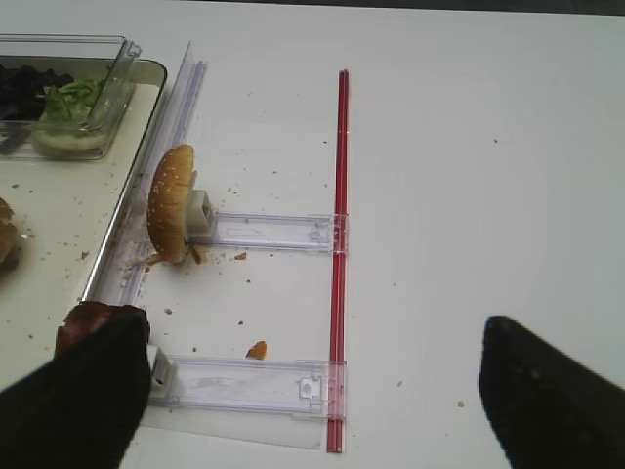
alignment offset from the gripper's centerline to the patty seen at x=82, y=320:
14 cm to the left; 9 cm down.
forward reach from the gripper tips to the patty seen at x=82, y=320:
15 cm.
